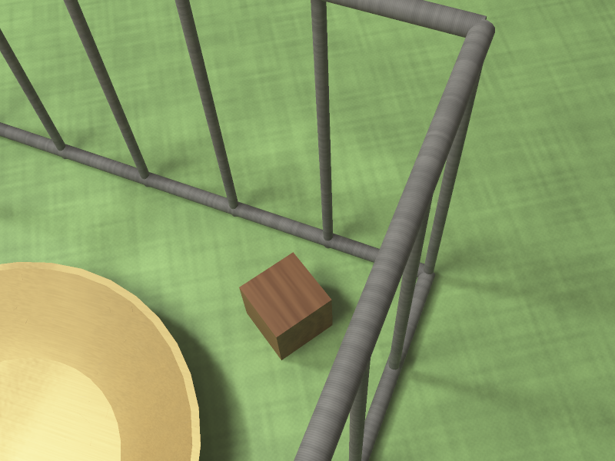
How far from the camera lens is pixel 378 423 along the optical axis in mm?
285

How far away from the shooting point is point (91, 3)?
414 millimetres

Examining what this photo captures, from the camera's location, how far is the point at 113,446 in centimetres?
28.9

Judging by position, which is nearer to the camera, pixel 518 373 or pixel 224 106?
pixel 518 373

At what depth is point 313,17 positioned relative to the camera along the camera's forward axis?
0.690 feet

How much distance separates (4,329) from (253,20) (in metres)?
0.207

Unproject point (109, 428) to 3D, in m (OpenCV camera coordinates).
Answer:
(-0.078, 0.078, 0.292)

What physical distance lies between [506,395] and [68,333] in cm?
18.1

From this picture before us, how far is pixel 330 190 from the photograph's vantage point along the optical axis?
0.292m

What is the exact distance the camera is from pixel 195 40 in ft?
0.796

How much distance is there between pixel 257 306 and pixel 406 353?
6.4cm

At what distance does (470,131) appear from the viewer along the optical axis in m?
0.360

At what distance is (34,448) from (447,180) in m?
0.190

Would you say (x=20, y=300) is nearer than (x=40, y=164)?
Yes

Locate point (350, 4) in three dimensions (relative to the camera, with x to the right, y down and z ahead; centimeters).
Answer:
(1.2, -6.1, 19.9)

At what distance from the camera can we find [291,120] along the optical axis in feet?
1.207

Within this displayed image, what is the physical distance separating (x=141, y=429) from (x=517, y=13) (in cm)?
28.5

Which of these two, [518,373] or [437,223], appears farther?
[518,373]

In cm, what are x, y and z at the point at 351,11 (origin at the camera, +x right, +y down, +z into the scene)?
(2.4, -12.0, 40.3)

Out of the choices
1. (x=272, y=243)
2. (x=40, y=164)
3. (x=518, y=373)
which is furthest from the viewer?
(x=40, y=164)

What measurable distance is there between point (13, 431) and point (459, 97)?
0.223 meters

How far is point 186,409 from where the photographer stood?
10.82 inches

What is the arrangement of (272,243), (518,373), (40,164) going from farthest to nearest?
(40,164) → (272,243) → (518,373)
